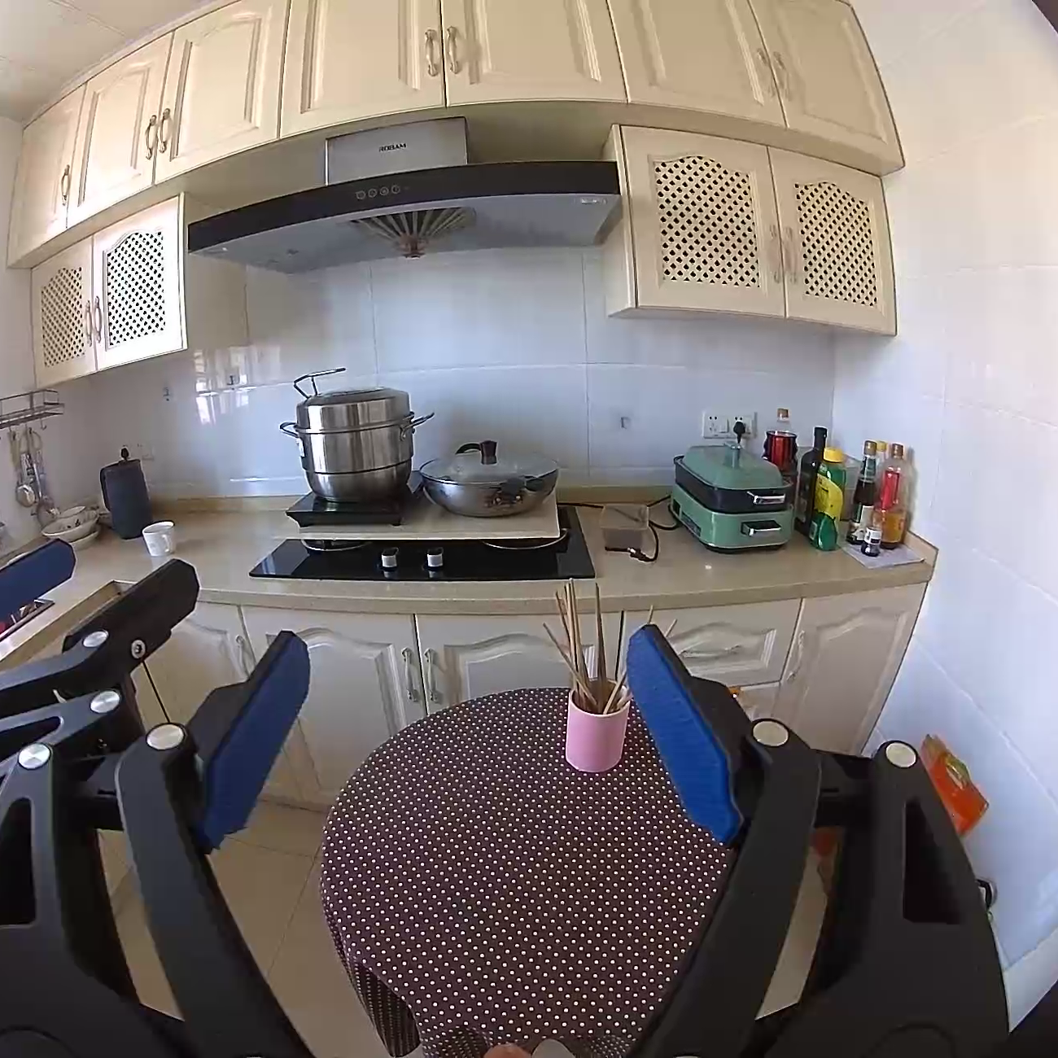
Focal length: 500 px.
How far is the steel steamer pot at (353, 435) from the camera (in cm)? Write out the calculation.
True size: about 29.1 cm
Edges: (295, 419), (411, 463)
Size in pixels = sqrt((411 - 295)^2 + (463 - 419)^2) = 124 px
Depth = focal length * true size / size in pixels = 500 * 29.1 / 124 = 117.3 cm
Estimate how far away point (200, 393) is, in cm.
147.9
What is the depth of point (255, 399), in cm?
146.7
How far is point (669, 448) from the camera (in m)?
1.363
